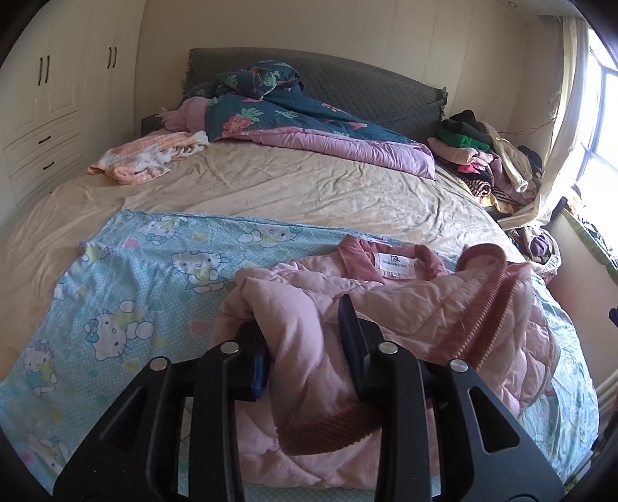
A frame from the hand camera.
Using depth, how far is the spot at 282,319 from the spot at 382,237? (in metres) 0.497
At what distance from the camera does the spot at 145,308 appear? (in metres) 0.292
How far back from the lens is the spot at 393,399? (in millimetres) 55
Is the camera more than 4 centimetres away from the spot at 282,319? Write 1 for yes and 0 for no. 1
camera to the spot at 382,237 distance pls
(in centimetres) 55.0
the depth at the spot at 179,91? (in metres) 1.614
